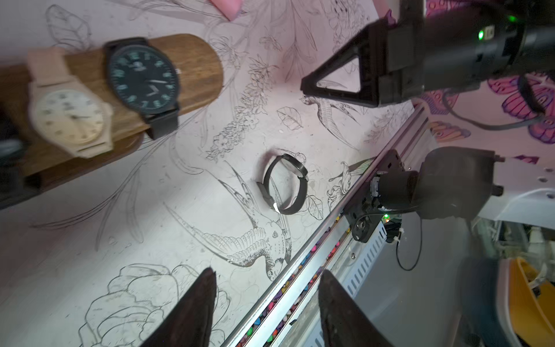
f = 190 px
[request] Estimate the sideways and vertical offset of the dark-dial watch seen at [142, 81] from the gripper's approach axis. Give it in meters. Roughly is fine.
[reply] Move 0.08m left and 0.08m up.
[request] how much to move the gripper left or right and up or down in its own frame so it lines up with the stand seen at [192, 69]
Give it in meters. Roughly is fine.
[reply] Go 0.06m left and 0.09m up.
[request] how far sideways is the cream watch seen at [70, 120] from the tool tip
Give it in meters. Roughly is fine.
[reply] For the cream watch seen at [70, 120]: 0.11m left.
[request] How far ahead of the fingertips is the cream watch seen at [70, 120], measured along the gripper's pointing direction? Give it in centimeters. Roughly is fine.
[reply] 4cm in the pointing direction.
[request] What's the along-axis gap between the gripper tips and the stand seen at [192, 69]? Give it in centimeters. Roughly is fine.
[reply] I'd say 10cm.
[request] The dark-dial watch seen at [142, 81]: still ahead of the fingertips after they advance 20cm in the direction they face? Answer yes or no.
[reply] no
